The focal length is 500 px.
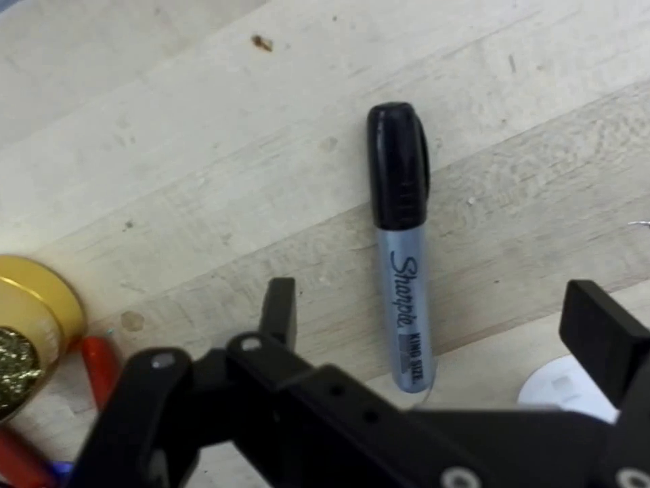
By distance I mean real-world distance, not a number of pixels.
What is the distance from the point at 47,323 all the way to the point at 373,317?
0.498ft

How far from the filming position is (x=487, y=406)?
26.9cm

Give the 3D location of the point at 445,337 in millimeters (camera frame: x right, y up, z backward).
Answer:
(62, -48, -252)

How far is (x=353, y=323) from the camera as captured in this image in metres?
0.252

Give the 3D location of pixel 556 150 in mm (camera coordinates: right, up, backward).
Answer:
(100, 40, -211)

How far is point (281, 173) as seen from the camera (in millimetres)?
222

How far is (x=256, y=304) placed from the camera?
0.251 metres

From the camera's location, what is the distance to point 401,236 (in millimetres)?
208

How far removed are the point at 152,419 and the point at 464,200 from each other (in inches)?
6.71

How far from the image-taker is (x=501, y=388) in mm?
263

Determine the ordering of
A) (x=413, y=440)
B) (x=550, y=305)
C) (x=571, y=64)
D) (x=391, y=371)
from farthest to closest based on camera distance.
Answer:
1. (x=391, y=371)
2. (x=550, y=305)
3. (x=571, y=64)
4. (x=413, y=440)

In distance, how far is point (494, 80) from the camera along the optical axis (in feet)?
0.660

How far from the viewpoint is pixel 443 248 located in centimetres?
23.2

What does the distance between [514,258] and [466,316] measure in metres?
0.038

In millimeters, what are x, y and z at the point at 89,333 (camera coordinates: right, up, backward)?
(-123, -47, -263)

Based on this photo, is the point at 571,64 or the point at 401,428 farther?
the point at 571,64

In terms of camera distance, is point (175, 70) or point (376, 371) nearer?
point (175, 70)

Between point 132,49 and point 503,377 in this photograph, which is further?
point 503,377

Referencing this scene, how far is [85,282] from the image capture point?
0.822ft

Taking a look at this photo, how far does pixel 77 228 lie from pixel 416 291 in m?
0.162

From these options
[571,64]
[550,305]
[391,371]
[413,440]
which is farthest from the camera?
[391,371]

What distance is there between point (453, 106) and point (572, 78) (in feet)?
0.158
